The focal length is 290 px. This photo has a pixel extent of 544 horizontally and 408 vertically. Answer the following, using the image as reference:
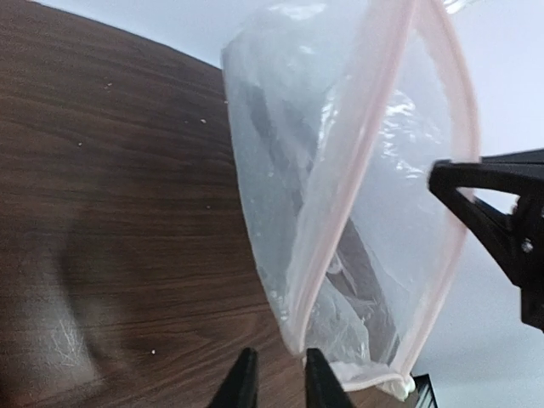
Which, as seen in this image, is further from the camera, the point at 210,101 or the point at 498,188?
the point at 210,101

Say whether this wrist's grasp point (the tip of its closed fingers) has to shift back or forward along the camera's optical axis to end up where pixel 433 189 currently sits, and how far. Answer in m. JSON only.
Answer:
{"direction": "forward", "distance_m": 0.042}

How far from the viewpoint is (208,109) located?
0.389m

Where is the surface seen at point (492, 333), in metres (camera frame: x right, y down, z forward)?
(0.421, 0.239, 0.421)

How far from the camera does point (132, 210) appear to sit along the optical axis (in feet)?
0.755

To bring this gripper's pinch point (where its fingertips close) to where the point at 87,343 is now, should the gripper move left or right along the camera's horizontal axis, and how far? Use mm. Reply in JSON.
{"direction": "left", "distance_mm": 133}

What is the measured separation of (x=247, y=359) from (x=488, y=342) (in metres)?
0.587

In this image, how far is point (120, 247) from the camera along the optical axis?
20.6cm

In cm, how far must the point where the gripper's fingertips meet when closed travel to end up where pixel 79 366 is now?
15.1

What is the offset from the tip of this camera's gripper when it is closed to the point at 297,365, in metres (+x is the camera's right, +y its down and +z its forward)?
(0.018, 0.114, 0.190)

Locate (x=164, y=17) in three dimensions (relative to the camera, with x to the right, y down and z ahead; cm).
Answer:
(-18.5, -31.4, 36.2)

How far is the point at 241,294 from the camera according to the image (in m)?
0.280

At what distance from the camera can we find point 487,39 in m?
0.443

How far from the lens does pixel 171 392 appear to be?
0.177 metres

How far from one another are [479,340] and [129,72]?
0.745m

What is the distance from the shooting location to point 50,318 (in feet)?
0.459

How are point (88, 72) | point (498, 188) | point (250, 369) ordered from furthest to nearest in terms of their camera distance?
point (88, 72) → point (498, 188) → point (250, 369)

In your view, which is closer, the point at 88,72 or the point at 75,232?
the point at 75,232

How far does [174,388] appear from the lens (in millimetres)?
181

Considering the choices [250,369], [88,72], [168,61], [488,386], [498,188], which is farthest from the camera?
[488,386]

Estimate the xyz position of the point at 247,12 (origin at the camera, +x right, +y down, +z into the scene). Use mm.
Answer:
(-55, -348, 411)

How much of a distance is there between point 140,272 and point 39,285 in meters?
0.084

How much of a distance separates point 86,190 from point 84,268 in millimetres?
68

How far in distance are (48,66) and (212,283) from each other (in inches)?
11.52

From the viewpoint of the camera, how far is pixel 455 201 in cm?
13.0

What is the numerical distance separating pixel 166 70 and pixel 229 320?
0.345m
